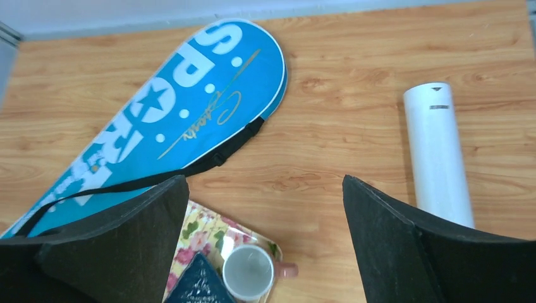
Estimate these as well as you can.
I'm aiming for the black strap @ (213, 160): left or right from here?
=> Left
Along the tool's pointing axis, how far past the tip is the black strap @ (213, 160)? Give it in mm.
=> 219 millimeters
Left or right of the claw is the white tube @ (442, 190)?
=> Right
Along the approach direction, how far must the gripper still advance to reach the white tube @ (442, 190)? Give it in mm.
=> 111 millimeters
